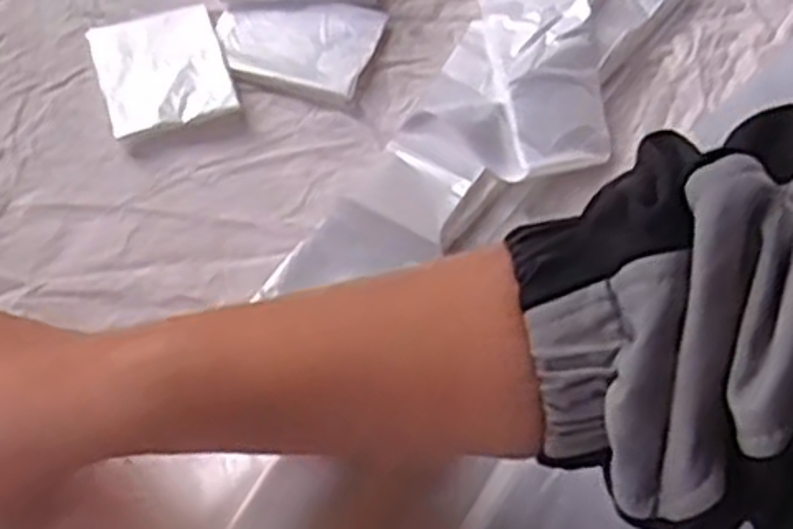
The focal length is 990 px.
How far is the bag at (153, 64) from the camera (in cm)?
51.4
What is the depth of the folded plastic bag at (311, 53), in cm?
52.4
